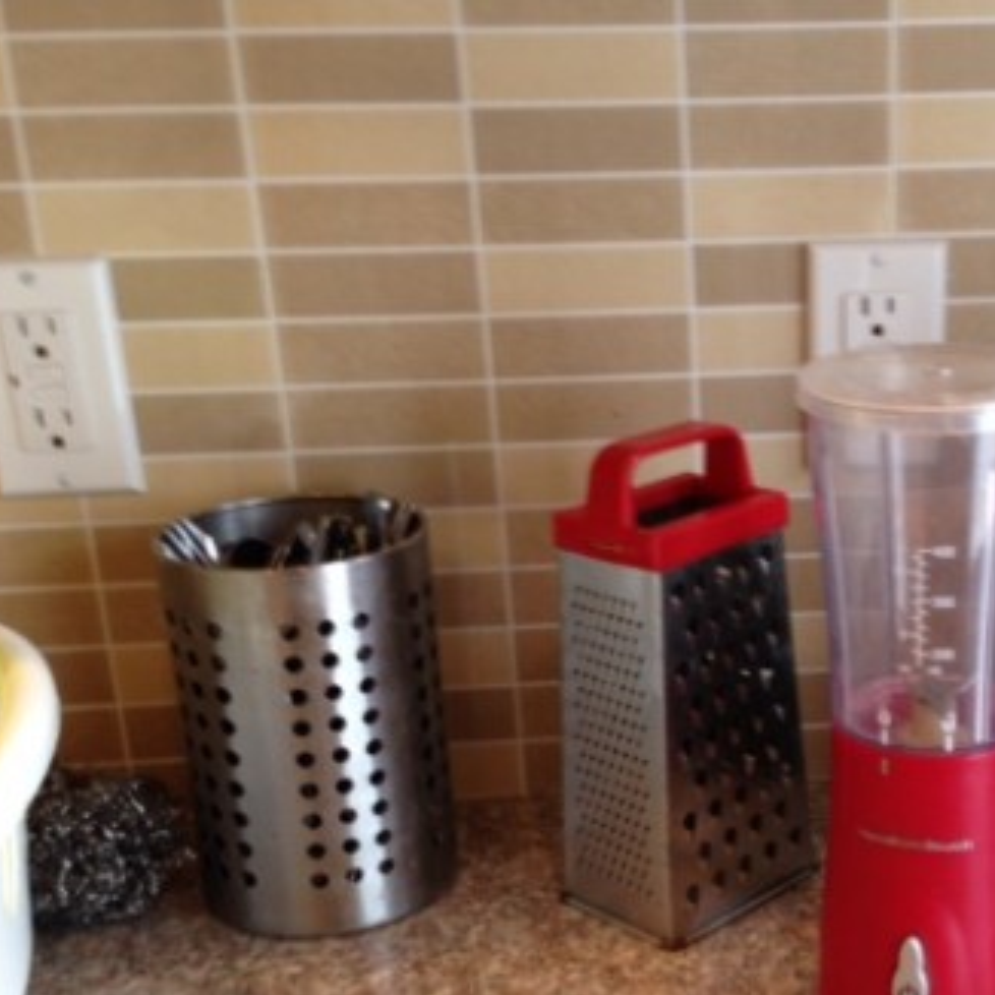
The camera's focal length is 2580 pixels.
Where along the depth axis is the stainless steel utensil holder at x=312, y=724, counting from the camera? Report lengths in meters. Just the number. 1.23
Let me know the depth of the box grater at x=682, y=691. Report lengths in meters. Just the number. 1.23
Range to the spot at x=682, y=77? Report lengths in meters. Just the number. 1.29
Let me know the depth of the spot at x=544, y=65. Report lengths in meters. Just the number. 1.28
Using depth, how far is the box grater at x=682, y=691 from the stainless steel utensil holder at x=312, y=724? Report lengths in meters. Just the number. 0.18
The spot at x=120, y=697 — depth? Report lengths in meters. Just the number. 1.38
